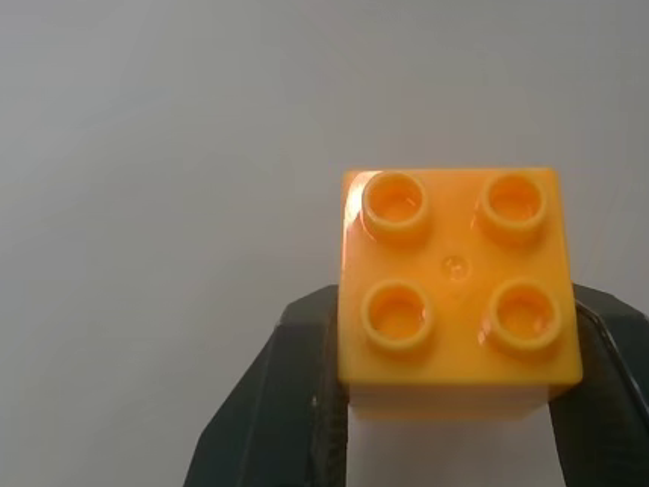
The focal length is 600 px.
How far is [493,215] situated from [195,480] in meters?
0.049

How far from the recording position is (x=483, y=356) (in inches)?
2.98

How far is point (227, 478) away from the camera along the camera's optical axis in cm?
6.2

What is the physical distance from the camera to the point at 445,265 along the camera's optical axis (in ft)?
0.267

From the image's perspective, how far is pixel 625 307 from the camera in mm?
80

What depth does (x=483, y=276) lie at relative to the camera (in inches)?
3.15

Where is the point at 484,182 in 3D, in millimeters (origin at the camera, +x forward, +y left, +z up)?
(85, -23, 9)

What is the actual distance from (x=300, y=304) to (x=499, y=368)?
0.033 metres

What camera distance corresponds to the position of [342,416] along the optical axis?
0.084 meters

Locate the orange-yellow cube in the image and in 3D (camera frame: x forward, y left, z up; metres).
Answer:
(456,289), at (0.080, -0.018, -0.006)

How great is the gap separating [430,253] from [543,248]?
0.62 inches

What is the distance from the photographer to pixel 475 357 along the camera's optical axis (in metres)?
0.076

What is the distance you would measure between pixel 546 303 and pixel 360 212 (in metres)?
0.029

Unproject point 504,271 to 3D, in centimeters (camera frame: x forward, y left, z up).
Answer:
(8.0, -2.5, -0.4)

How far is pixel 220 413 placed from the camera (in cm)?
7.0
